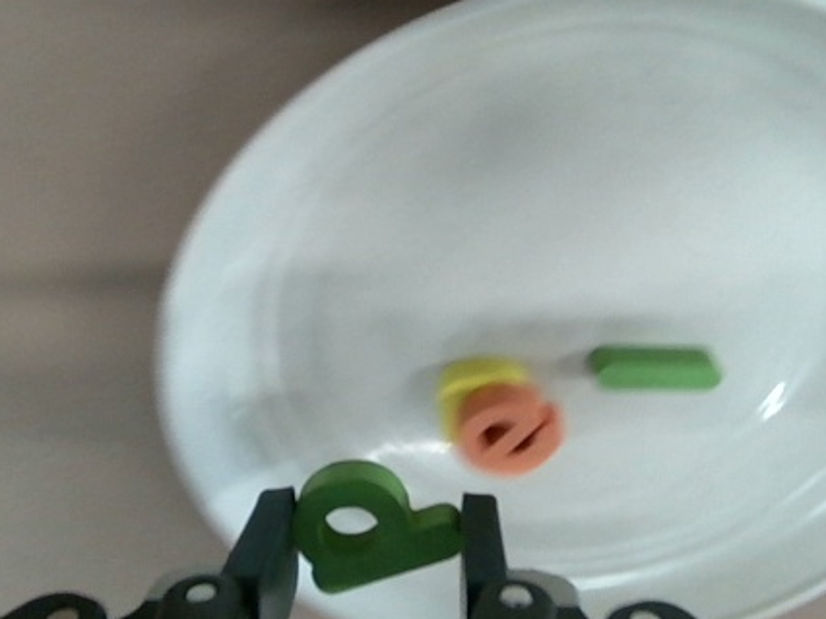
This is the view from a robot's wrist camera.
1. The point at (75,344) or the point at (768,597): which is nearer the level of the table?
the point at (75,344)
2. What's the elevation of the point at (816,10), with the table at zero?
1.7 cm
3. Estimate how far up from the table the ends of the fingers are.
4.5 cm
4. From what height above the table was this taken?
15.6 cm
